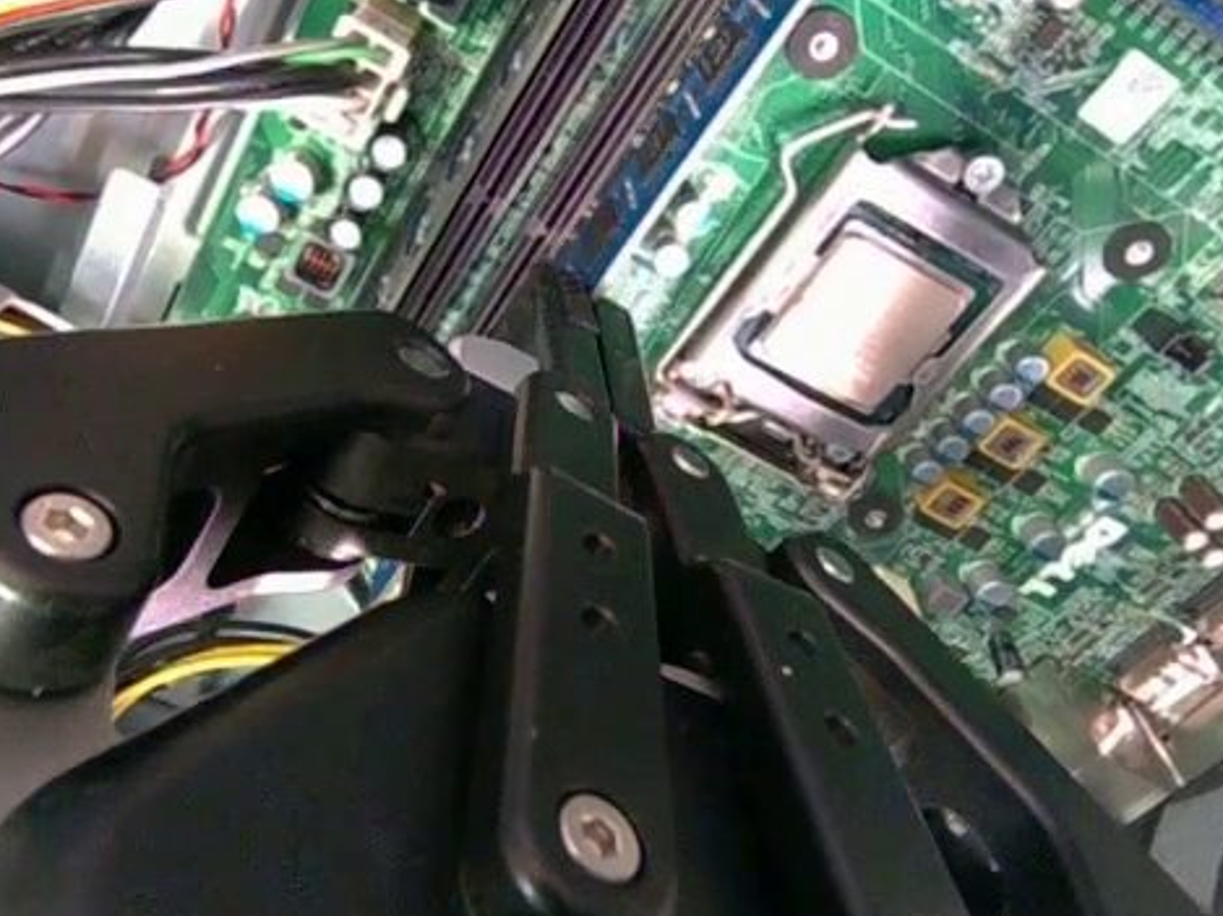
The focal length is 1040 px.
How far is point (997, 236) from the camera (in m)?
0.19
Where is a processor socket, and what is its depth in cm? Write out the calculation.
Location: (864, 301)
Endpoints: (738, 443), (962, 188)
Size in pixels = √((962 − 738)² + (443 − 188)²) = 339 px
True size ≈ 6.6 cm
Distance = focal length × true size / size in pixels = 1040 × 6.6 / 339 = 20.2 cm
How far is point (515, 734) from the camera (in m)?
0.07
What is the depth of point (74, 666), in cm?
7.3
